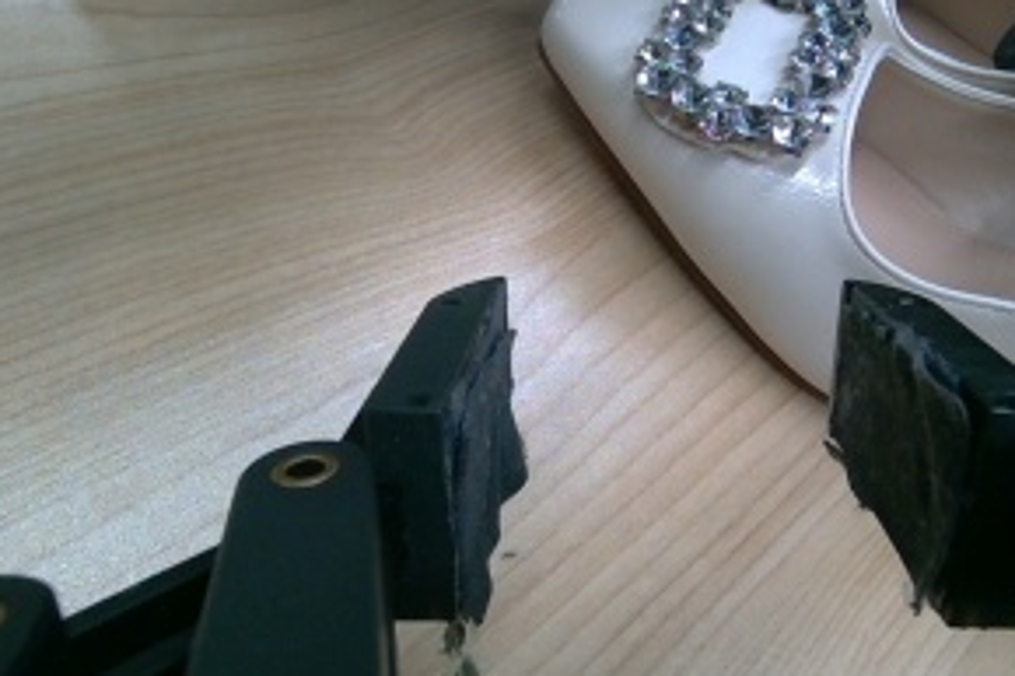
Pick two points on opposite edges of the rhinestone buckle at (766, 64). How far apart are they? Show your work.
Real size ≈ 3.9 cm
Opposite edges: (658, 26), (840, 90)
Size in pixels = sqrt((840 - 658)^2 + (90 - 26)^2) = 193 px
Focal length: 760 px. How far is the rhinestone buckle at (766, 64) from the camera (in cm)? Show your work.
Distance from the camera = focal length * real size / size in pixels = 760 * 3.9 / 193 = 15.4 cm
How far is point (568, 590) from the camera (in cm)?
13.7
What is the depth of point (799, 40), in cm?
16.0
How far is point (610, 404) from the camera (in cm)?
15.7
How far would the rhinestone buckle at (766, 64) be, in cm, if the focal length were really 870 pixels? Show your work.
Distance from the camera = focal length * real size / size in pixels = 870 * 3.9 / 193 = 17.6 cm
